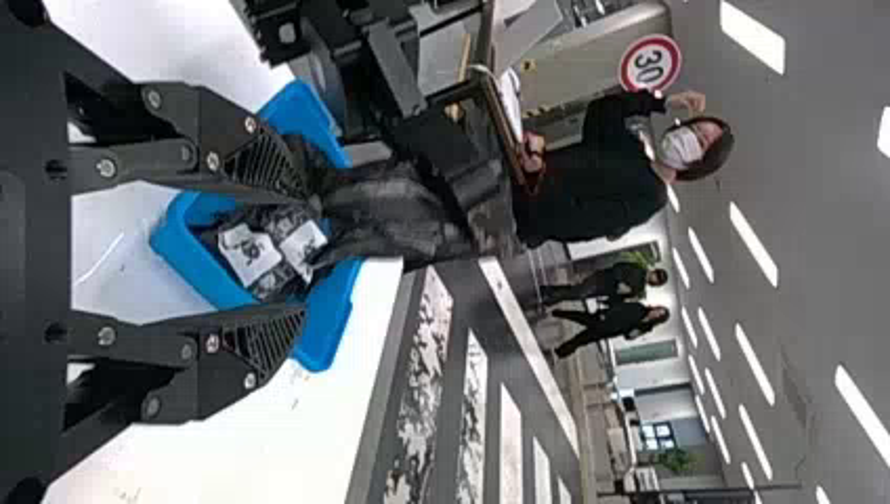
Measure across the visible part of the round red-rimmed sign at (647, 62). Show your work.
True size ≈ 41.6 cm
Edges: (623, 59), (679, 66)
Size in pixels = √((679 - 623)² + (66 - 59)²) = 56 px
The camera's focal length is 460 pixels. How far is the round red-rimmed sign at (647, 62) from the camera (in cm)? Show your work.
Distance = focal length · true size / size in pixels = 460 · 41.6 / 56 = 341.7 cm
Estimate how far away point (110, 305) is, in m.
0.376
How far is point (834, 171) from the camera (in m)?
3.501
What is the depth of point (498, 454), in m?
3.293
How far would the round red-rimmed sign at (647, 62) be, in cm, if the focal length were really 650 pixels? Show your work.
Distance = focal length · true size / size in pixels = 650 · 41.6 / 56 = 482.9 cm
